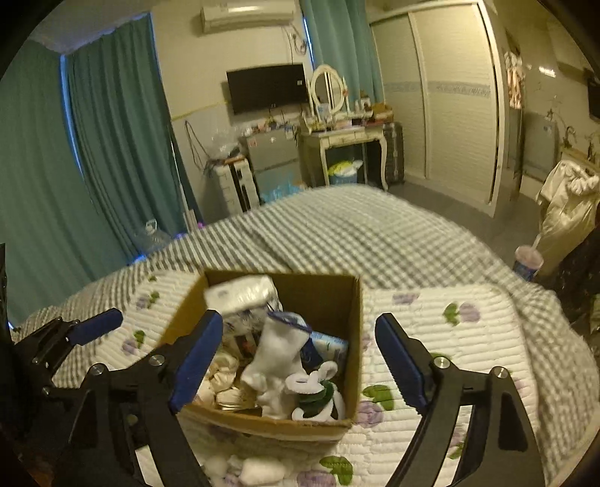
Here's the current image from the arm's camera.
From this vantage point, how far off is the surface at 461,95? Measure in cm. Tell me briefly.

From where the picture was taken, the surface at 461,95 is about 128.6 centimetres away.

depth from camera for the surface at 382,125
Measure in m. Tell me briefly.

The distance between the lens and the surface at 382,125 is 1.913 metres.

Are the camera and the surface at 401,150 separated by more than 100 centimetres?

Yep

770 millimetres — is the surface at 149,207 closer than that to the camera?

Nope

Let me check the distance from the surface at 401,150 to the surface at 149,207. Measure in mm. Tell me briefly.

Straight-line distance, the surface at 401,150 to the surface at 149,207: 2606 millimetres.

